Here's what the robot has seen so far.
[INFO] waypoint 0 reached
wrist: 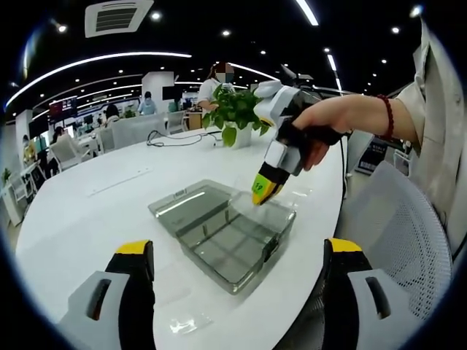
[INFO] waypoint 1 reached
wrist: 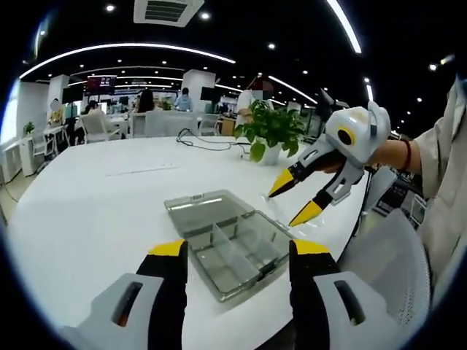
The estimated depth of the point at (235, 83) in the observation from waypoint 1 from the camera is 5283mm.
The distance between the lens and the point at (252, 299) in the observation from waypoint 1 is 166mm.
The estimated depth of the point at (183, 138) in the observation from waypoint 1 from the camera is 1011mm.
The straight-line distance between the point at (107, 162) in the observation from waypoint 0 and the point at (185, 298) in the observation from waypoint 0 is 797mm.
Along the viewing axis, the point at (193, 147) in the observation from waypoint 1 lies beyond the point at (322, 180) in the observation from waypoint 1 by 168mm.
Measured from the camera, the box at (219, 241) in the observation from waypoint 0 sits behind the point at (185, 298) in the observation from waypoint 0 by 96mm.
